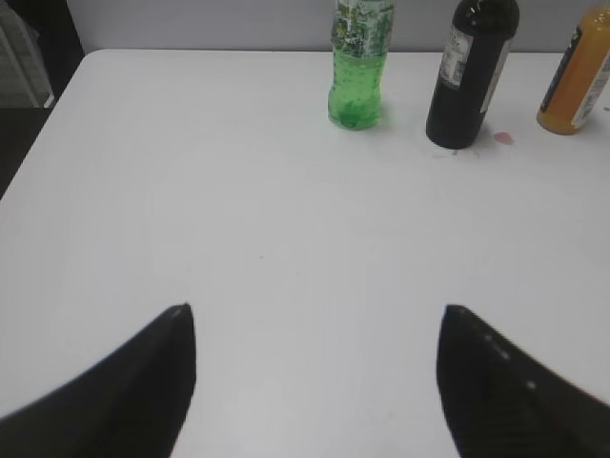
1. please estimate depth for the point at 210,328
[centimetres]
I'd estimate 37.4 cm.
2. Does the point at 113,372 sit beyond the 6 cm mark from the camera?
Yep
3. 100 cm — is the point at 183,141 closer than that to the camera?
Yep
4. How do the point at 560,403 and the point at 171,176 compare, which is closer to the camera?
Closer: the point at 560,403
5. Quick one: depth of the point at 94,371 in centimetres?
It's 8.5 cm away.
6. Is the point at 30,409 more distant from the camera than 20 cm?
Nope
